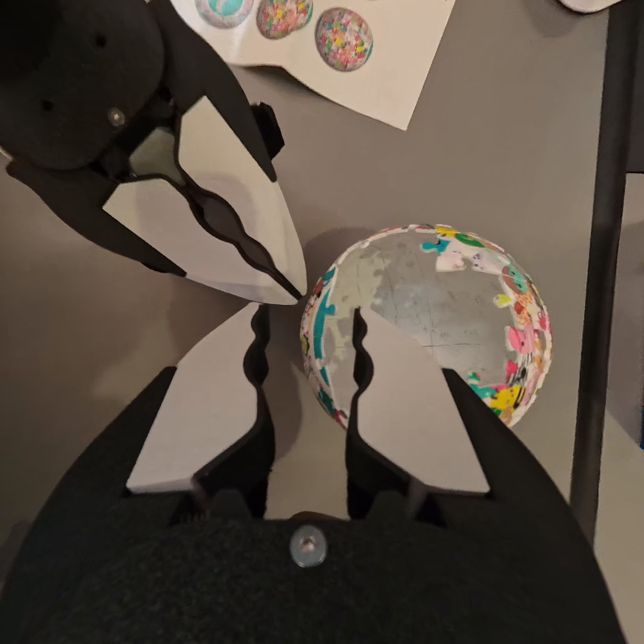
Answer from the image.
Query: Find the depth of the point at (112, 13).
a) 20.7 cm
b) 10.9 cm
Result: b
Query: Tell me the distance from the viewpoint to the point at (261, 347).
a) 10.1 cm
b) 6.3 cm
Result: a
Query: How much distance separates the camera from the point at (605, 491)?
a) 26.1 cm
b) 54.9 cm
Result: a
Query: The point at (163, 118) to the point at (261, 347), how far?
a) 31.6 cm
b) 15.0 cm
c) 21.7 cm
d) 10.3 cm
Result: d
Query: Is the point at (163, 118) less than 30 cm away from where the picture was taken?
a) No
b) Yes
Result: b
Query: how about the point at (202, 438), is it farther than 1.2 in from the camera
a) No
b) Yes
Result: b
